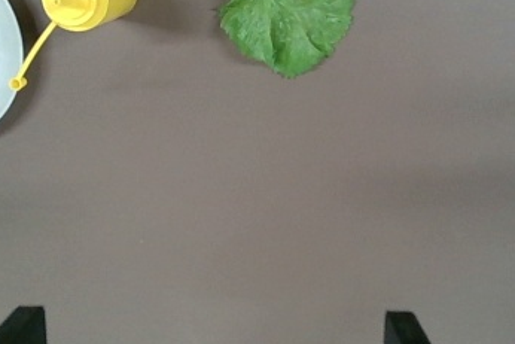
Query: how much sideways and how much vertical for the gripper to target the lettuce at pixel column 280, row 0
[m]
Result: right 0.035, then up 0.121
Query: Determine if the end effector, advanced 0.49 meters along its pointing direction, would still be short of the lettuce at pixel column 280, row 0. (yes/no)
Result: No.
